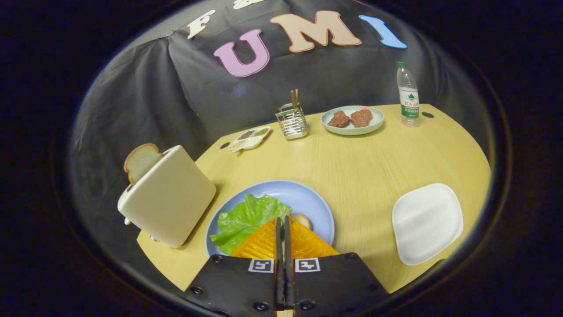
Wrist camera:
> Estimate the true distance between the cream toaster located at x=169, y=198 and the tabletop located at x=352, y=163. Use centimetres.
approx. 37.7 centimetres
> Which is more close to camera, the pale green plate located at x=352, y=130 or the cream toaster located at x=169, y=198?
the cream toaster
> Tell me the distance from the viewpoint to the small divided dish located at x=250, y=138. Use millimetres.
approx. 574 millimetres
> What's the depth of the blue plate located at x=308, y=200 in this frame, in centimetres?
approx. 21.9 centimetres
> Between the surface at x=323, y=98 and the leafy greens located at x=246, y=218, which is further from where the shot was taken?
the surface at x=323, y=98
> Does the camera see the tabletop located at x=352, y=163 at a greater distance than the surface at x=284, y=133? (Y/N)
N
